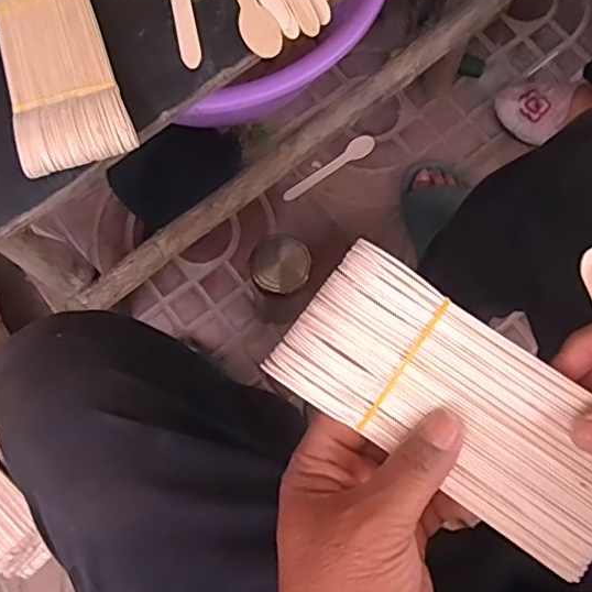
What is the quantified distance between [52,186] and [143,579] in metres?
0.27

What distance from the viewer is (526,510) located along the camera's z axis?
27.1cm

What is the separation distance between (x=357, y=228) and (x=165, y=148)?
11.74 inches

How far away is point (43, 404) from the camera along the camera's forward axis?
0.37m

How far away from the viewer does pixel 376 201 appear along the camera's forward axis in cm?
89.8

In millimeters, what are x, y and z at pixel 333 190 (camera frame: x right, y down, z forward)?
(56, -156, 917)

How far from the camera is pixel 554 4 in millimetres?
989

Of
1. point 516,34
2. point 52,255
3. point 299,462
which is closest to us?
point 299,462

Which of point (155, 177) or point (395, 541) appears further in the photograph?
point (155, 177)

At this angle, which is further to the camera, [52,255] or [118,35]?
[52,255]

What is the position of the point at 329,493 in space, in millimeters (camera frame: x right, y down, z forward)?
(14, 80, 259)

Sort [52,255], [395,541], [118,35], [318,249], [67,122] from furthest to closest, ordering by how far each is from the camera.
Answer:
[318,249]
[52,255]
[118,35]
[67,122]
[395,541]

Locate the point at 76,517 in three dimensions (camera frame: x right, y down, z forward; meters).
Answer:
(-0.127, 0.128, 0.368)

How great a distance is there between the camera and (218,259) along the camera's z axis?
88.6 cm

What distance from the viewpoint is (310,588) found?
0.24 m

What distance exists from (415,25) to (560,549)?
0.84m

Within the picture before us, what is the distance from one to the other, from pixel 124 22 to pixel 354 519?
40.8cm

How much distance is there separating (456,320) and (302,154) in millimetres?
442

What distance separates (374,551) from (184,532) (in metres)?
0.17

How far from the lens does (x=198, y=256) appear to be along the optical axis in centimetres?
88.5

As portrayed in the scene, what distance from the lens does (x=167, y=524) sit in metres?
0.37

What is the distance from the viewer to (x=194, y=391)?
42.4 centimetres

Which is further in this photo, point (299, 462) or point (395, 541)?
point (299, 462)
